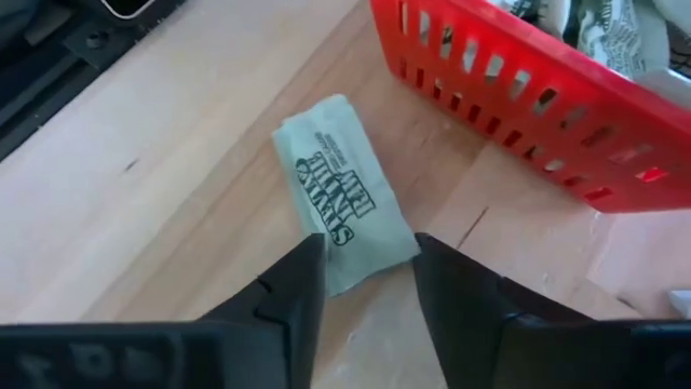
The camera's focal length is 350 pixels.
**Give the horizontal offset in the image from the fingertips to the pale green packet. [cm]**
left by 1.0 centimetres

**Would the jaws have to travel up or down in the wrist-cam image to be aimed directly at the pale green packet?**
up

